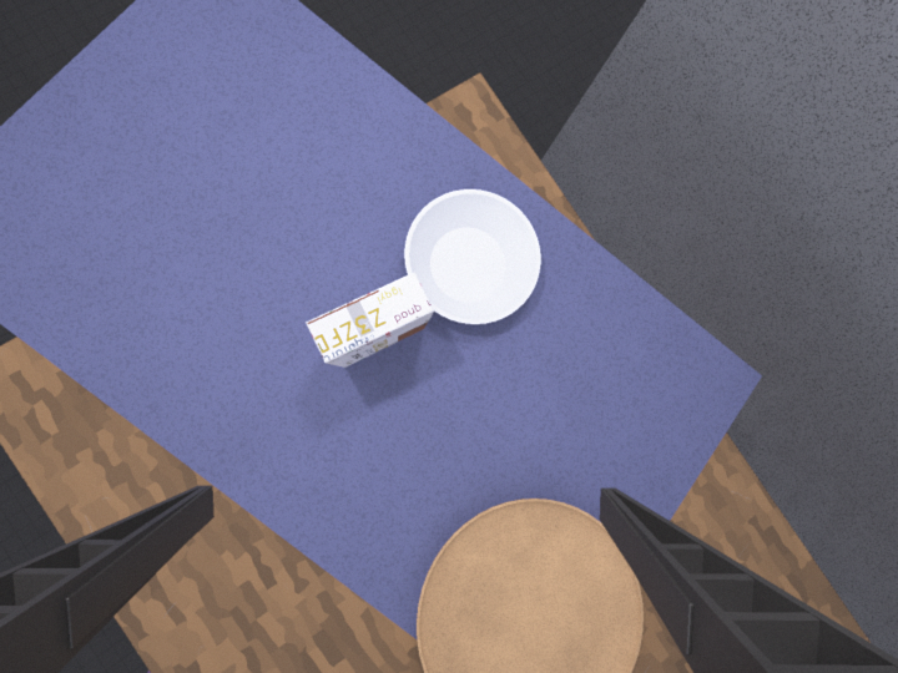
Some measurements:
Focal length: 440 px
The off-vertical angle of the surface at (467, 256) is 90 deg.
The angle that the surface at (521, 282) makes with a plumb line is 33 deg.
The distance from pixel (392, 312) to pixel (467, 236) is 6in.
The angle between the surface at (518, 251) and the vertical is 35 deg.
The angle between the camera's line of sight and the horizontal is 81 deg.
